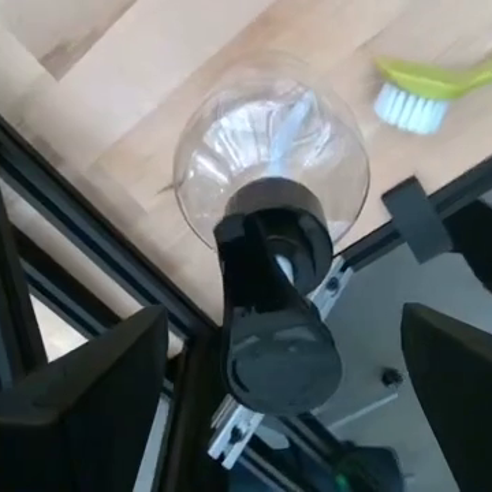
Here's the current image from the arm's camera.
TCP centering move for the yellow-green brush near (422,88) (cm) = right by 7.7 / up by 5.6
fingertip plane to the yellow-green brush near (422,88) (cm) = 13.9
